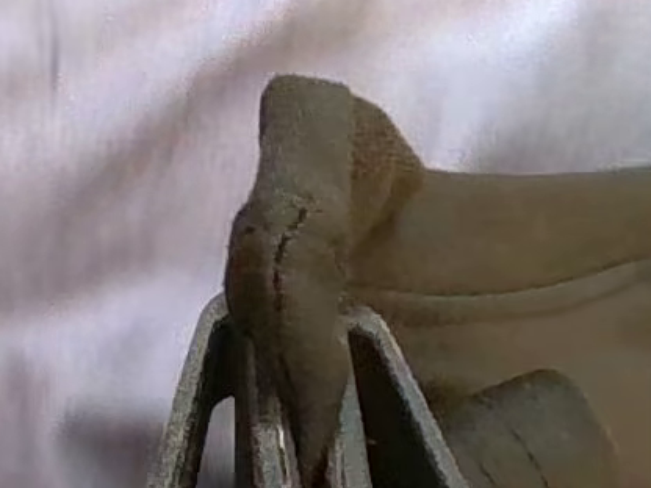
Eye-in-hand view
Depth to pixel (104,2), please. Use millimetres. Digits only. 227
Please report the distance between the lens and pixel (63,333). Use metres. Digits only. 0.195
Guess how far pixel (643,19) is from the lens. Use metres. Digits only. 0.291
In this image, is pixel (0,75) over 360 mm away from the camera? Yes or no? No.
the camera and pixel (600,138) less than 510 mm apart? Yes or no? Yes.
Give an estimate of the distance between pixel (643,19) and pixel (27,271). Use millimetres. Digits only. 182
